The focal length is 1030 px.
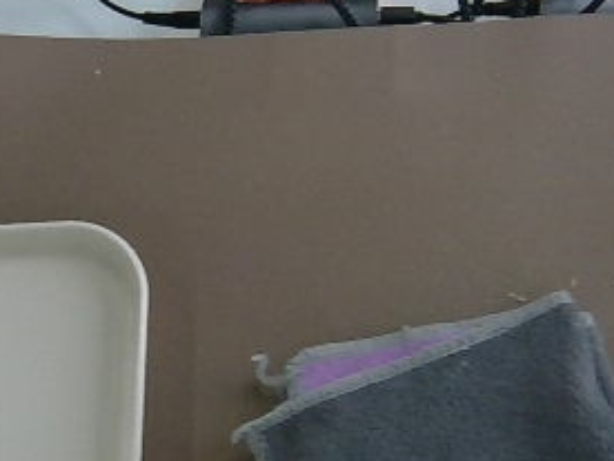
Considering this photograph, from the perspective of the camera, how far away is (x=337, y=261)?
40.1 cm

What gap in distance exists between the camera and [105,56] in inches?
17.54

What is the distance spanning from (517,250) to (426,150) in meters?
0.055

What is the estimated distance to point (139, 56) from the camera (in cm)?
44.5

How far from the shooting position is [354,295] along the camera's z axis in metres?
0.395

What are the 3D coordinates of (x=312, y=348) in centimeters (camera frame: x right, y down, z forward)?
(0.2, 4.3, 37.7)

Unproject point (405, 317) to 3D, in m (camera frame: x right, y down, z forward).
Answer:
(0.037, 0.033, 0.390)

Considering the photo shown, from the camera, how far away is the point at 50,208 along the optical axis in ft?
1.364

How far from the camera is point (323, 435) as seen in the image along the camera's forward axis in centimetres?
36.2

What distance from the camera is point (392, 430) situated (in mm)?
362

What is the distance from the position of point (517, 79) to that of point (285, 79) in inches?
3.72

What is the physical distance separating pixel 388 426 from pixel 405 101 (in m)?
0.140

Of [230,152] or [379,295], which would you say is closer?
[379,295]

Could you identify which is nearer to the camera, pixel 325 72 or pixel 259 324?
pixel 259 324

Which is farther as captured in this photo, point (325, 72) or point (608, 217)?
point (325, 72)

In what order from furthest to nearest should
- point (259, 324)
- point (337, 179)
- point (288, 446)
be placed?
point (337, 179), point (259, 324), point (288, 446)

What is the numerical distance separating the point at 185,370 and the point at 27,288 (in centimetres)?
7.3

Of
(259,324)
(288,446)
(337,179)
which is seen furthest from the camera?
(337,179)

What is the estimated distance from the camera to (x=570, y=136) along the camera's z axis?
42.1 cm

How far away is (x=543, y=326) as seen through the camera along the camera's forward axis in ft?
1.261

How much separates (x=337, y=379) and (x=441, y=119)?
121 millimetres

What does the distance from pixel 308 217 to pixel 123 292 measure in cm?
7.9

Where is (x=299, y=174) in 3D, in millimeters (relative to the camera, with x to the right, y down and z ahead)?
(-3, -22, 418)
